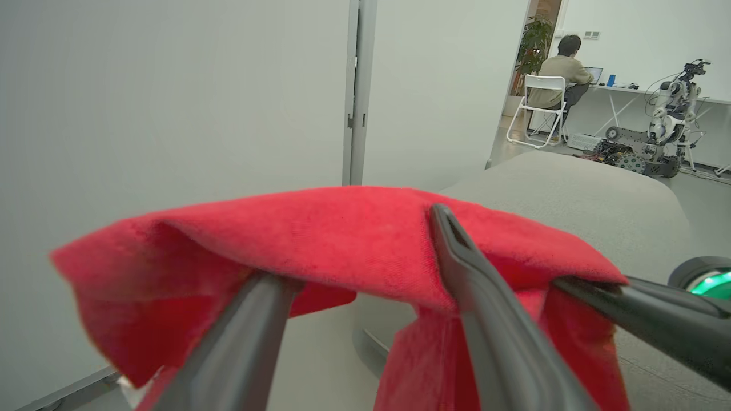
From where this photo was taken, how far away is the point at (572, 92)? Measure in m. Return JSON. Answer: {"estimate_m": 2.723}
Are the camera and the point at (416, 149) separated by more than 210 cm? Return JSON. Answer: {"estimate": false}
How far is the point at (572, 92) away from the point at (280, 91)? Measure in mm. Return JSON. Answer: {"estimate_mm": 3230}
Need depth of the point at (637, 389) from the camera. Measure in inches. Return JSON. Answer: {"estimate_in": 11.3}
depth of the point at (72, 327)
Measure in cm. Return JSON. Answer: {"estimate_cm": 41.5}
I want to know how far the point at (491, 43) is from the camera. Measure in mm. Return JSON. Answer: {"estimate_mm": 1081}
